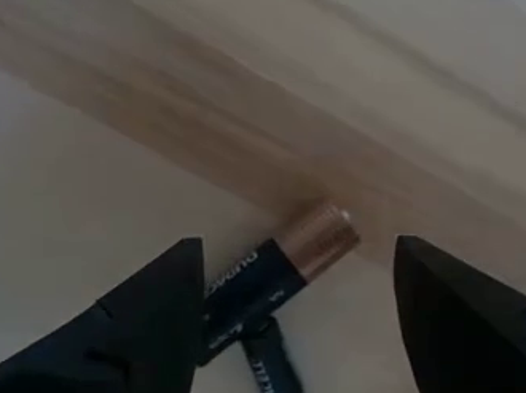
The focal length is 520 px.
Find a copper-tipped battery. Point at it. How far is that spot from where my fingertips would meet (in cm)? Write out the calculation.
Where the fingertips would meet: pixel (289, 256), depth ≈ 10.9 cm
Copper-tipped battery: pixel (292, 258), depth ≈ 11.9 cm
Forward = object depth − fingertip depth = 11.9 − 10.9 = 1.0 cm
Right of the fingertips ≈ 0.2 cm
Down from the fingertips ≈ 0.2 cm
Total distance = √(forward² + right² + down²) = √(1.0² + 0.2² + 0.2²) = 1.0 cm
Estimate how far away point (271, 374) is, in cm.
12.3
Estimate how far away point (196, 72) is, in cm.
12.1
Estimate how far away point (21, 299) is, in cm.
12.4
